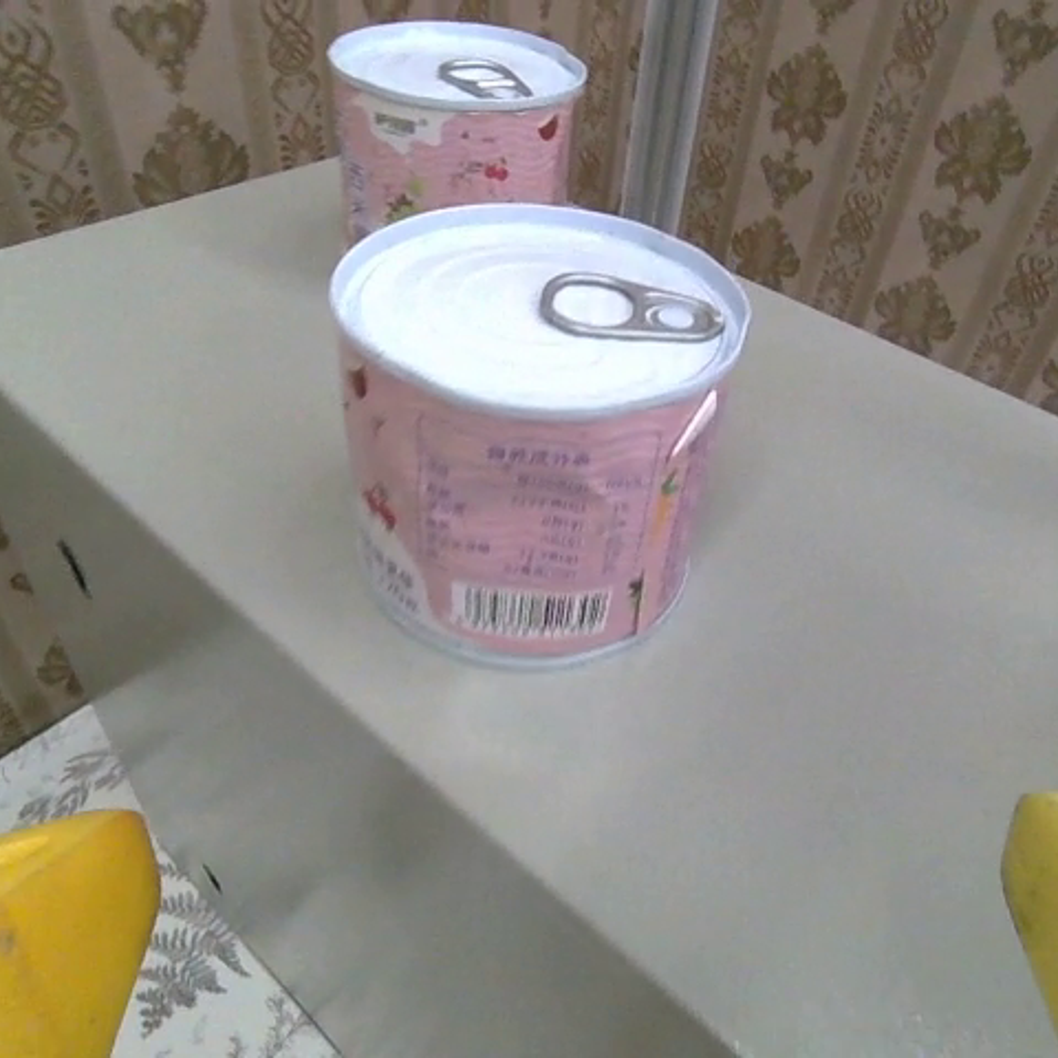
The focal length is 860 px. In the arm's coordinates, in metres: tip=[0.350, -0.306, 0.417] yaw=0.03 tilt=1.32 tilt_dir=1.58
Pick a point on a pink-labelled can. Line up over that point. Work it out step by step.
Pink-labelled can: pixel (538, 353)
Where the gripper would land: (554, 1015)
Gap right in the picture ≈ -0.007 m
Gap up in the picture ≈ 0.079 m
Picture right, in the arm's axes = (cos(yaw), sin(yaw)) = (cos(0.03), sin(0.03)) = (1.000, 0.030)
Picture up, in the arm's axes = (-sin(yaw), cos(yaw)) = (-0.030, 1.000)
Move = gap right × picture right + gap up × picture up = -0.007 × (1.000, 0.030) + 0.079 × (-0.030, 1.000) = (-0.009, 0.079) m
Target = tip + move = (0.350, -0.306) + (-0.009, 0.079) = (0.341, -0.227) m
Length of the move = √((-0.009)² + 0.079²) = 0.080 m
Lined up before the move (within 0.02 m)? 0.080 ≥ 0.02, so no
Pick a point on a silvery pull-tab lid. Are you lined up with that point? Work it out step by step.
Silvery pull-tab lid: pixel (660, 314)
Where the gripper would land: (554, 1015)
Gap right in the picture ≈ 0.015 m
Gap up in the picture ≈ 0.095 m
Picture right, in the arm's axes = (cos(yaw), sin(yaw)) = (cos(0.03), sin(0.03)) = (1.000, 0.030)
Picture up, in the arm's axes = (-sin(yaw), cos(yaw)) = (-0.030, 1.000)
Move = gap right × picture right + gap up × picture up = 0.015 × (1.000, 0.030) + 0.095 × (-0.030, 1.000) = (0.012, 0.095) m
Target = tip + move = (0.350, -0.306) + (0.012, 0.095) = (0.362, -0.211) m
Length of the move = √(0.012² + 0.095²) = 0.096 m
Lined up (within 0.02 m)? 0.096 ≥ 0.02, so no
